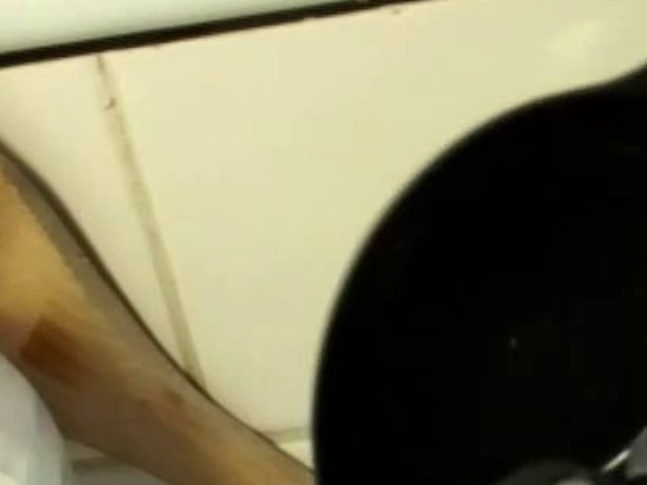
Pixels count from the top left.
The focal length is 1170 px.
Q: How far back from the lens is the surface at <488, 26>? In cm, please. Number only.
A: 21.1
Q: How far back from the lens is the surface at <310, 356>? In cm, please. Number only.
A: 23.9
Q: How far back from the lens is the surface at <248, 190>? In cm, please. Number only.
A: 23.2
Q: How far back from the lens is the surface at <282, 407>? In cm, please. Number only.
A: 24.4
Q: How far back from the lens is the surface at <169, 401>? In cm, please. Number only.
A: 23.9
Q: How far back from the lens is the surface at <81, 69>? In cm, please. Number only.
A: 23.3
